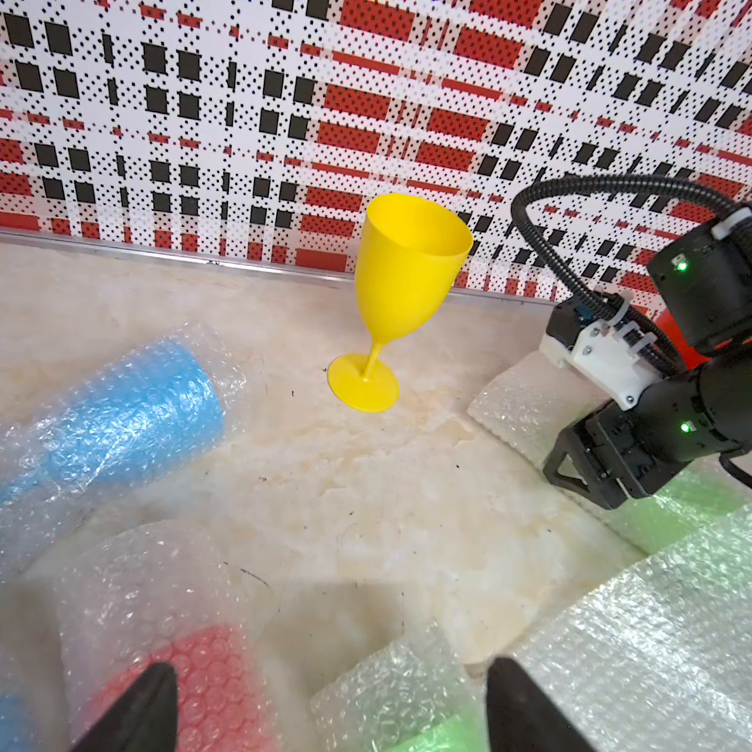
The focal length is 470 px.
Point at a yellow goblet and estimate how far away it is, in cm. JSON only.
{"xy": [417, 220], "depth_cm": 39.2}
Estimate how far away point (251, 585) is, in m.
0.34
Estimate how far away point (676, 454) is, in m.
0.34
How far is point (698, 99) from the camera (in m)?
0.52
